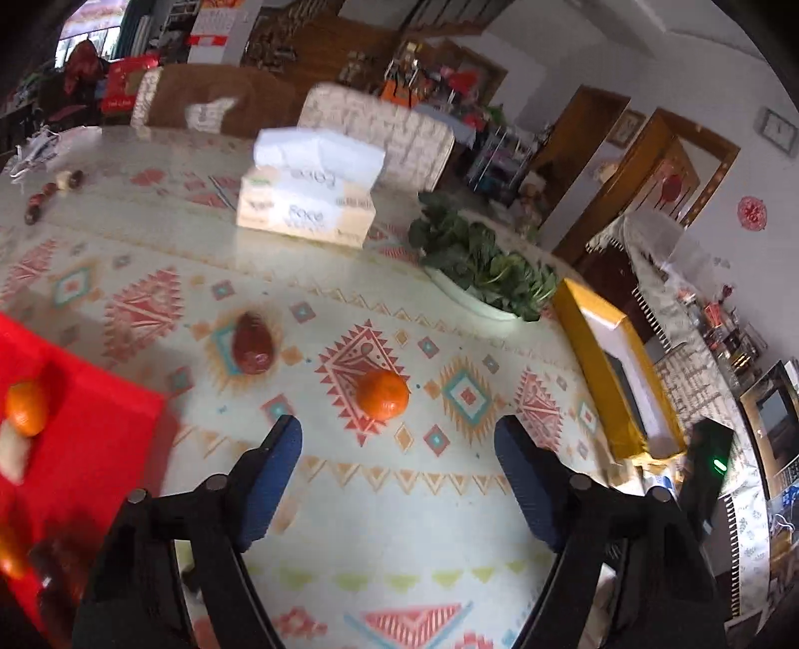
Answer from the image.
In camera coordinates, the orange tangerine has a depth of 19.3 centimeters.
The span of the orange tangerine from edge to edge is 3.5 centimeters.
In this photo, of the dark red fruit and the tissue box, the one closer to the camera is the dark red fruit.
